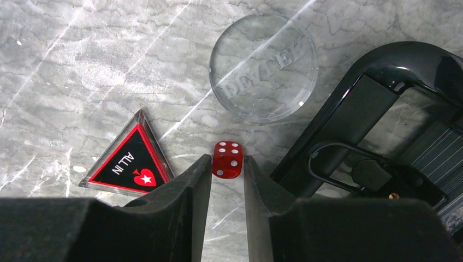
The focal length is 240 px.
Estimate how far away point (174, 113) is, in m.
0.143
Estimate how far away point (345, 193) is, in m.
0.170
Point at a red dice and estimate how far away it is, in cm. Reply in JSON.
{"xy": [227, 159], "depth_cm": 13.9}
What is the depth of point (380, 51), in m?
0.115
